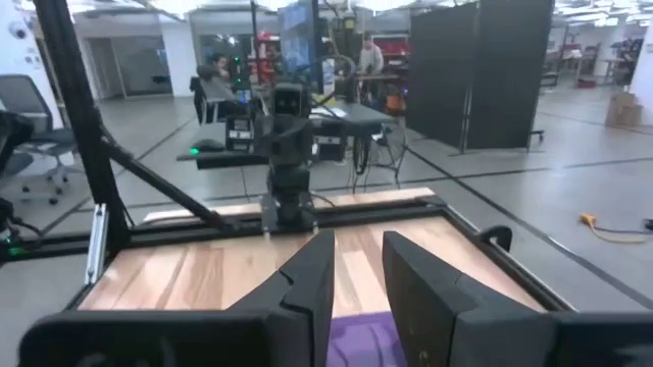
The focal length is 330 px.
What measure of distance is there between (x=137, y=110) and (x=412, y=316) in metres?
5.483

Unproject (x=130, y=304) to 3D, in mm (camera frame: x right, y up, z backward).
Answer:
(-326, -194, -537)

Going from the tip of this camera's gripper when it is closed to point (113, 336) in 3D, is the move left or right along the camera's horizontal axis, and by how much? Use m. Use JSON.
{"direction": "left", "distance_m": 0.034}

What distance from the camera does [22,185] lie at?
340.7 cm

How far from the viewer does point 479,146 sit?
4.223 meters

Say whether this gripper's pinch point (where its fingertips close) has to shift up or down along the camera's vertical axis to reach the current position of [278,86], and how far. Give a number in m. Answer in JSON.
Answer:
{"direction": "up", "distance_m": 0.177}

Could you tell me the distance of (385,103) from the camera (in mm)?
5339

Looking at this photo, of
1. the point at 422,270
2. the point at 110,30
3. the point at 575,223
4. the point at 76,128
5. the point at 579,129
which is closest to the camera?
the point at 422,270

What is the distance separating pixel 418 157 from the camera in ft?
13.658

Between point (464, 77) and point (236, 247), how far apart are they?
398.7 cm

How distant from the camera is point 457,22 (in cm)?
388.6

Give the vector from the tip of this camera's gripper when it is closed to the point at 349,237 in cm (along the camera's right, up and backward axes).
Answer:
(3.3, -9.2, -61.0)

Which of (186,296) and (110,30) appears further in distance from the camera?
(110,30)

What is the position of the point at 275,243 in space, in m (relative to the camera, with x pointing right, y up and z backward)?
(-0.113, -0.122, -0.704)

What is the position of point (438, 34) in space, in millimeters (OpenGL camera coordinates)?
(1396, 1948, -4220)

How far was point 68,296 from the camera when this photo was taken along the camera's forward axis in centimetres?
56.1

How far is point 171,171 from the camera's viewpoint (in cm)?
347.8

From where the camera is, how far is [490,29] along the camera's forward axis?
365.9cm

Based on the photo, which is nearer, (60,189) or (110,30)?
(60,189)

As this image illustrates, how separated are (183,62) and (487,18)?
12.830 ft

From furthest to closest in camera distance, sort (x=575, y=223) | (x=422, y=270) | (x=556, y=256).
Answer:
1. (x=575, y=223)
2. (x=556, y=256)
3. (x=422, y=270)

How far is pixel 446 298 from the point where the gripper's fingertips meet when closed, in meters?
0.047

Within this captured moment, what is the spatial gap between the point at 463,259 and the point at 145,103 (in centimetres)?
533.2

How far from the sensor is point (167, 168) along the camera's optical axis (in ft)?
11.614

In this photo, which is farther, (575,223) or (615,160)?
(615,160)

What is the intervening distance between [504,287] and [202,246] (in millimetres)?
582

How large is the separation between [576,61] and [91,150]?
6.641 meters
